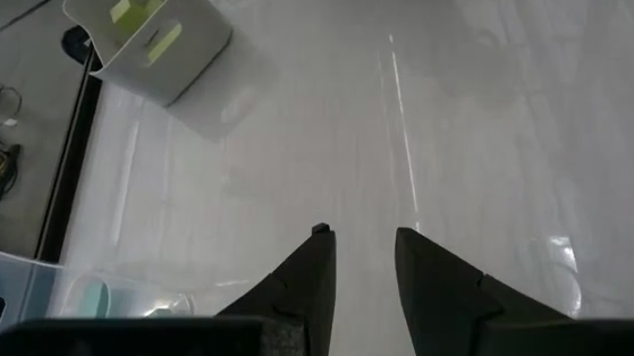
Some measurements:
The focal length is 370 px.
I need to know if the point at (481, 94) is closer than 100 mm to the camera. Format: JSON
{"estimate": false}

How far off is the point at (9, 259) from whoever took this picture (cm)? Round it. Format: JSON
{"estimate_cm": 33}

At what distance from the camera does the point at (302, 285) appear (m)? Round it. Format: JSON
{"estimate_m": 0.07}

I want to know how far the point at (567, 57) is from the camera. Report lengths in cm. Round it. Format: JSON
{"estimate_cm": 23}

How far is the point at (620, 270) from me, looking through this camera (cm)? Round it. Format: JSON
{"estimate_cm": 18}

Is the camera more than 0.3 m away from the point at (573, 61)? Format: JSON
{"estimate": false}

